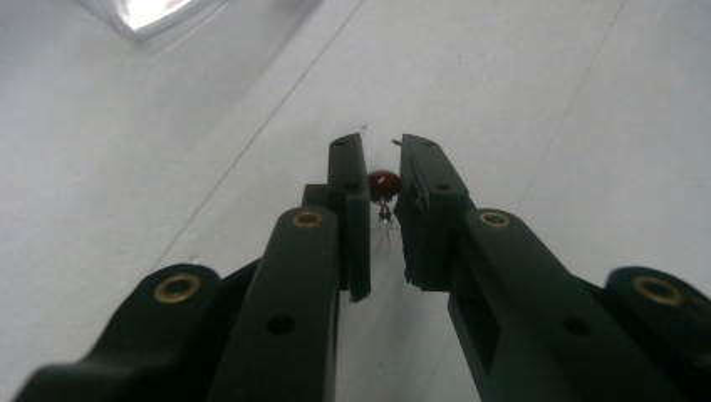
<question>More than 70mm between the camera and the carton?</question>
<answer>I'd need a view that shows the carton, and this one doesn't.</answer>
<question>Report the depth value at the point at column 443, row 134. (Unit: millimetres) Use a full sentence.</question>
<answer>The distance from the camera to the point at column 443, row 134 comes out to 128mm.</answer>
